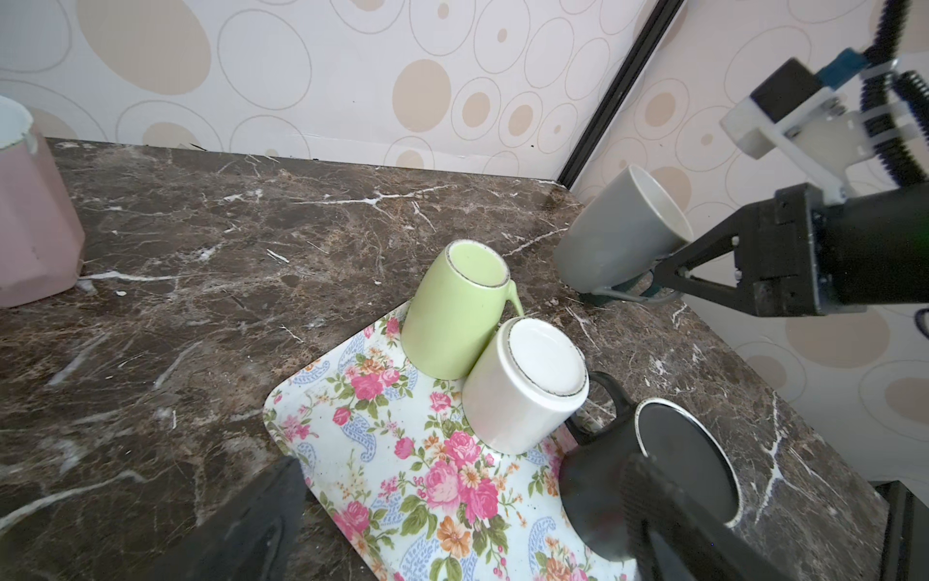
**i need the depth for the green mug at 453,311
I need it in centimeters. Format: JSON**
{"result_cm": 25.8}

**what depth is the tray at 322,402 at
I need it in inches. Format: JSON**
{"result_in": 10.1}

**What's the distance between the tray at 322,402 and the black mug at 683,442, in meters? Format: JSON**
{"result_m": 0.269}

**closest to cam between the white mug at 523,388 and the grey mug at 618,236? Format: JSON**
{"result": "white mug"}

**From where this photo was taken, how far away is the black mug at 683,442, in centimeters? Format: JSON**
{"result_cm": 22.9}

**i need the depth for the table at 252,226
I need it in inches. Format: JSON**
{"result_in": 13.9}

